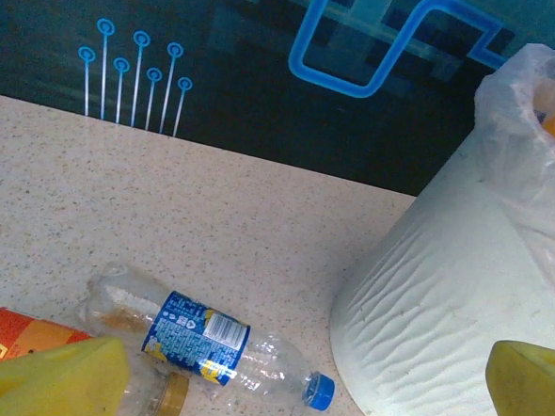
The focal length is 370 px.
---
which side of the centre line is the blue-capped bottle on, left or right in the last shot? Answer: Left
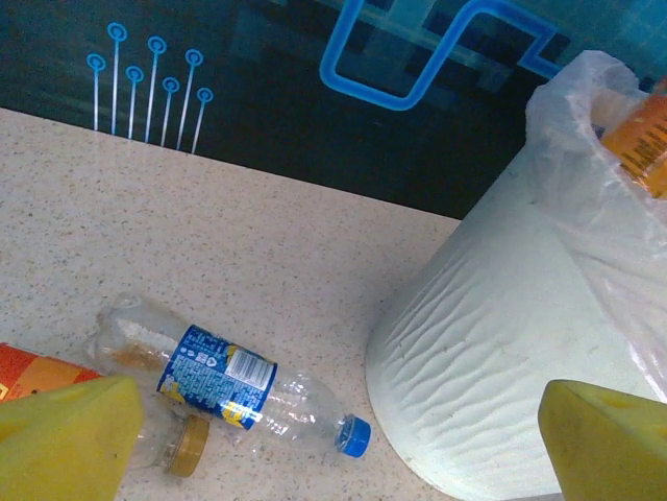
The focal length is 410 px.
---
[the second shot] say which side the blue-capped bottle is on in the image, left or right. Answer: Left
